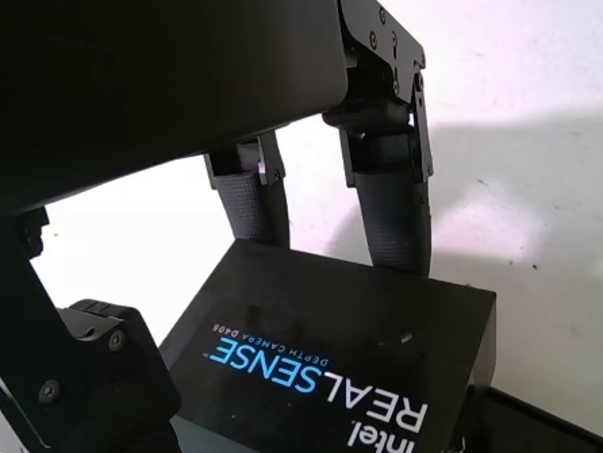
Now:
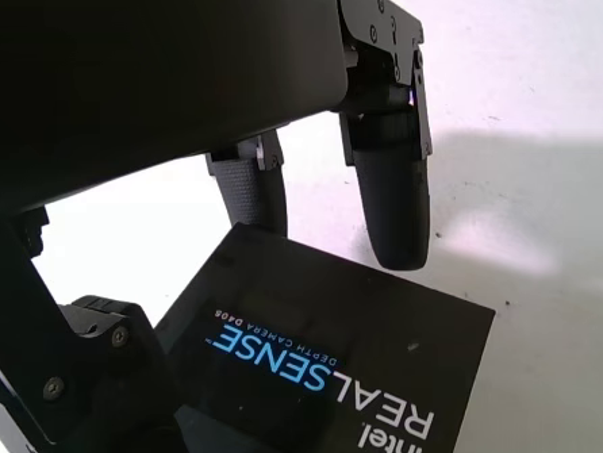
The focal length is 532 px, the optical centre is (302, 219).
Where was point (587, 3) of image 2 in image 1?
out of view
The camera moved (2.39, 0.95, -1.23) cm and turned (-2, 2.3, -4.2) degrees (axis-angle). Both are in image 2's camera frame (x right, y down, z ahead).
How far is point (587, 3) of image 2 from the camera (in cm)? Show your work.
Same point in image 1: out of view, so can't triangulate
Estimated depth ≈ 28.3 cm
